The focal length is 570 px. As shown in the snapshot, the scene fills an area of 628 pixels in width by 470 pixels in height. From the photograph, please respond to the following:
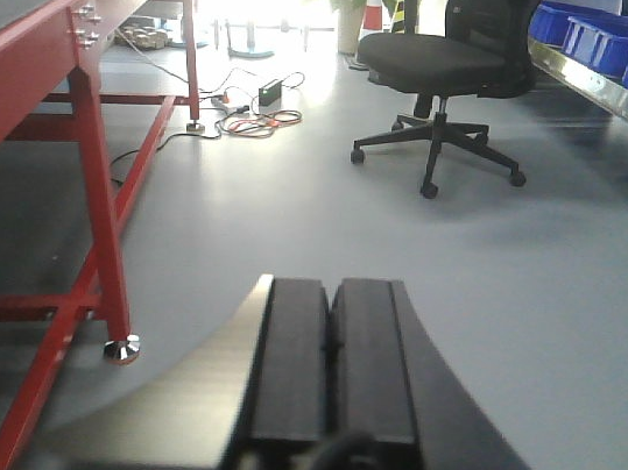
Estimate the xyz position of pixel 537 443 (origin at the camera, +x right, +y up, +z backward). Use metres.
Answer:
(0.438, -0.408, -1.165)

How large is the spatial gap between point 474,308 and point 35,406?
3.359 feet

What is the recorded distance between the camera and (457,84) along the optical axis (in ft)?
6.03

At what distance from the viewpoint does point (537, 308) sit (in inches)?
59.85

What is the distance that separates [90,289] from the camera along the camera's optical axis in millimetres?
1274

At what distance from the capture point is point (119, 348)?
1287 millimetres

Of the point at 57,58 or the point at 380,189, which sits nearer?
the point at 57,58

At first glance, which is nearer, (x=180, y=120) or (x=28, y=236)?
(x=28, y=236)

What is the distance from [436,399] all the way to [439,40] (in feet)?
7.36

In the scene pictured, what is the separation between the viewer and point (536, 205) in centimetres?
201.1

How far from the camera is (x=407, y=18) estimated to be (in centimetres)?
225.1

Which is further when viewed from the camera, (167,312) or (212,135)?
(212,135)

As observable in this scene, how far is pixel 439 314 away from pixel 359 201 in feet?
1.98

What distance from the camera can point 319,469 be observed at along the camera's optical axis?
7.8cm

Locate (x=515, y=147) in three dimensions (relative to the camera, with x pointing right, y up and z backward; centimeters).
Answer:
(86.5, 37.8, -245.0)

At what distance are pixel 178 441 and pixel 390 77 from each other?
1.93 m

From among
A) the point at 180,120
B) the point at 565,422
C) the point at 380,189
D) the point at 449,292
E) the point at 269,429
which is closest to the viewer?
the point at 269,429

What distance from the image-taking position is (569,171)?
2.25 meters

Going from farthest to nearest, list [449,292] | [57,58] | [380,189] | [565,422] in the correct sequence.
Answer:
[380,189], [449,292], [565,422], [57,58]

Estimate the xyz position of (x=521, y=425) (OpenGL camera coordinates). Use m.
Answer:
(0.421, -0.385, -1.203)

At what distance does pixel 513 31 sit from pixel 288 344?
1.99 m

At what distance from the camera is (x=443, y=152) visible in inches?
92.88

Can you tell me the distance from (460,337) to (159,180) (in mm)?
1198
